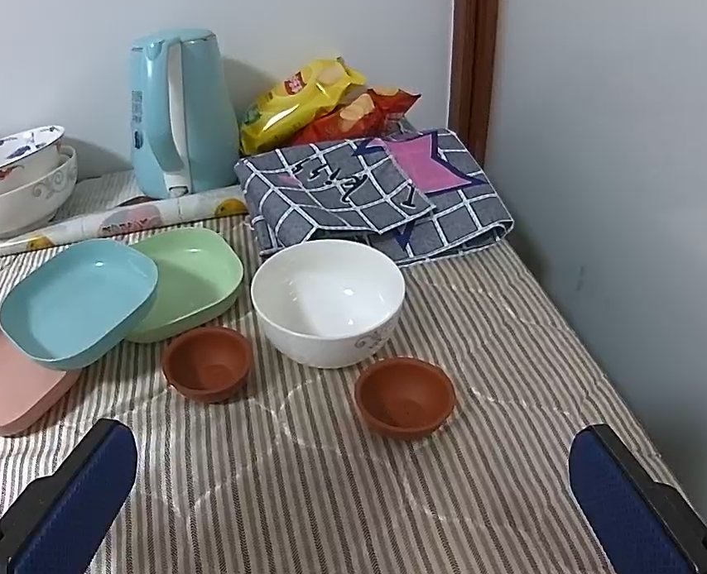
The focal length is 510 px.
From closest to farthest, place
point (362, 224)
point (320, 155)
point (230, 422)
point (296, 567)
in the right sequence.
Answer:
point (296, 567)
point (230, 422)
point (362, 224)
point (320, 155)

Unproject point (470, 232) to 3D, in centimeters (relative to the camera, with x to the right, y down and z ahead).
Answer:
(12.0, -5.5, 51.1)

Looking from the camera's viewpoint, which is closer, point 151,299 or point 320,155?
point 151,299

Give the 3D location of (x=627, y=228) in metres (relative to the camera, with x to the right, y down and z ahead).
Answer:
(0.298, -0.063, 0.498)

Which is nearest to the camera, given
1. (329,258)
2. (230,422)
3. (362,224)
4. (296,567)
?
(296,567)

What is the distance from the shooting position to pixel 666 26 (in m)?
0.362

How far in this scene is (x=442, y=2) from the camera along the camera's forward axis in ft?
2.231

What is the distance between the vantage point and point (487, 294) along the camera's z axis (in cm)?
48.3

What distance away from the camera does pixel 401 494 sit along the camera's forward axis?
32.2 cm

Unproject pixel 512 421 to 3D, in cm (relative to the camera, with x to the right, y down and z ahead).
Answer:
(12.1, 10.2, 36.5)

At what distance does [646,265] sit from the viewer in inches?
18.86

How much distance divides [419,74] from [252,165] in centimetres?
35.3

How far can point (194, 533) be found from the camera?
0.295 m

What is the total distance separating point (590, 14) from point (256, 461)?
553mm

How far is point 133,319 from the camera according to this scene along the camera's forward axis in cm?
37.5

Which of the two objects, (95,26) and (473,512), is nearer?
(473,512)

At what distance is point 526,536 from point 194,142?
0.523 m

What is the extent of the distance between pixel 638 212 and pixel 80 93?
0.733 meters

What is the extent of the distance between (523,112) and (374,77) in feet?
0.759

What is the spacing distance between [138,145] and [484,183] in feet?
1.352

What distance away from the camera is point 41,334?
386mm

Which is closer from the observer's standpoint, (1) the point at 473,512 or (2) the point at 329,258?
(1) the point at 473,512

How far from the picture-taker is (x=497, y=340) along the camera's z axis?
1.429ft
